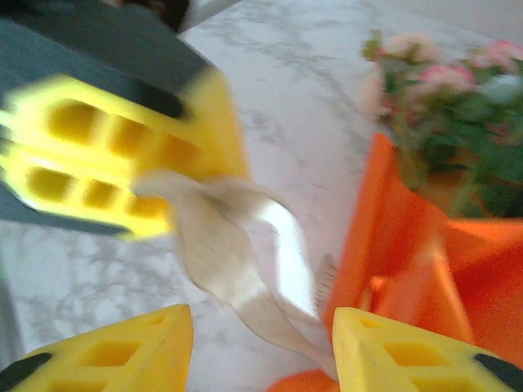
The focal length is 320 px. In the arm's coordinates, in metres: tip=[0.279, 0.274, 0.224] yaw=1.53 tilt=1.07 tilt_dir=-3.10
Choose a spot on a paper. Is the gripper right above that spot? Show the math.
Paper: at (217, 255)
Where the gripper would land: below the image
Error right in the image ≈ -0.012 m
Error up in the image ≈ 0.018 m
Image right, in the arm's axes = (cos(yaw), sin(yaw)) = (cos(1.53), sin(1.53)) = (0.041, 0.999)
Image up, in the arm's axes = (-sin(yaw), cos(yaw)) = (-0.999, 0.041)
Move = error right × image right + error up × image up = -0.012 × (0.041, 0.999) + 0.018 × (-0.999, 0.041) = (-0.018, -0.011) m
New position = tip + move = (0.279, 0.274) + (-0.018, -0.011) = (0.261, 0.263) m
Distance to move = √((-0.018)² + (-0.011)²) = 0.021 m
Lined up (within 0.02 m)? 0.021 ≥ 0.02, so no
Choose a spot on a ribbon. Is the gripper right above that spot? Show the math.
Ribbon: at (237, 261)
Where the gripper would land: below the image
Error right in the image ≈ -0.007 m
Error up in the image ≈ 0.017 m
Image right, in the arm's axes = (cos(yaw), sin(yaw)) = (cos(1.53), sin(1.53)) = (0.041, 0.999)
Image up, in the arm's axes = (-sin(yaw), cos(yaw)) = (-0.999, 0.041)
Move = error right × image right + error up × image up = -0.007 × (0.041, 0.999) + 0.017 × (-0.999, 0.041) = (-0.017, -0.006) m
New position = tip + move = (0.279, 0.274) + (-0.017, -0.006) = (0.262, 0.268) m
Distance to move = √((-0.017)² + (-0.006)²) = 0.018 m
Lined up (within 0.02 m)? 0.018 < 0.02, so yes
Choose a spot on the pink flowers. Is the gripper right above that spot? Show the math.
Pink flowers: at (446, 79)
Where the gripper would land: below the image
Error right in the image ≈ 0.182 m
Error up in the image ≈ 0.287 m
Image right, in the arm's axes = (cos(yaw), sin(yaw)) = (cos(1.53), sin(1.53)) = (0.041, 0.999)
Image up, in the arm's axes = (-sin(yaw), cos(yaw)) = (-0.999, 0.041)
Move = error right × image right + error up × image up = 0.182 × (0.041, 0.999) + 0.287 × (-0.999, 0.041) = (-0.279, 0.194) m
New position = tip + move = (0.279, 0.274) + (-0.279, 0.194) = (0.000, 0.468) m
Distance to move = √((-0.279)² + 0.194²) = 0.340 m
Lined up (within 0.02 m)? 0.340 ≥ 0.02, so no
